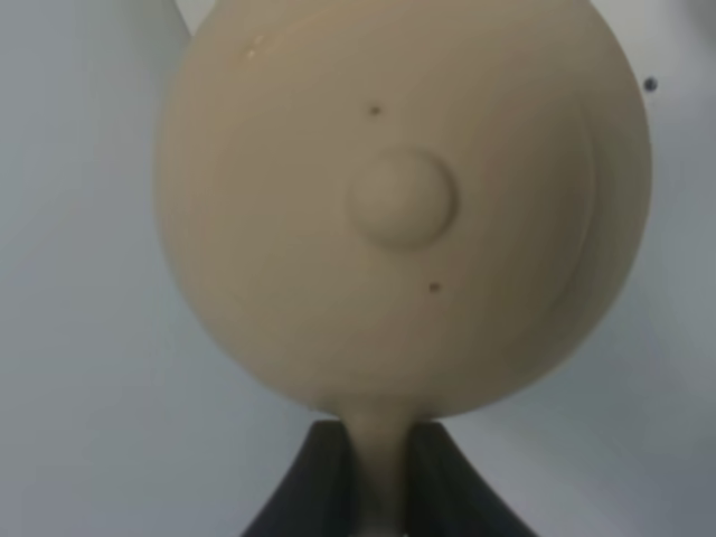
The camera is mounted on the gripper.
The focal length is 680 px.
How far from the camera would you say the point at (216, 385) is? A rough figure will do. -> 36 cm
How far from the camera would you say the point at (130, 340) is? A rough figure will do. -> 34 cm
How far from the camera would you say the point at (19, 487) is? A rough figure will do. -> 33 cm
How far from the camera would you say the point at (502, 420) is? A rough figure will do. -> 27 cm
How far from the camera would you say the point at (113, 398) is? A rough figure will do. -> 34 cm
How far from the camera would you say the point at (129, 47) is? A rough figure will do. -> 36 cm
